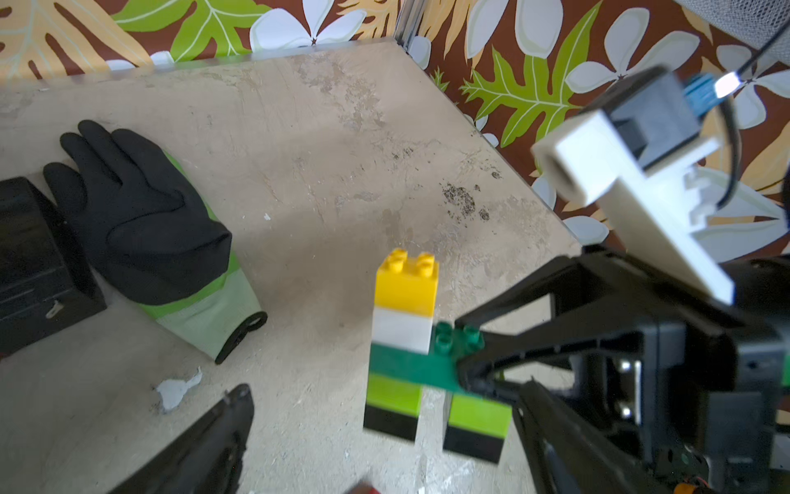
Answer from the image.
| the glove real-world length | 0.24 m |
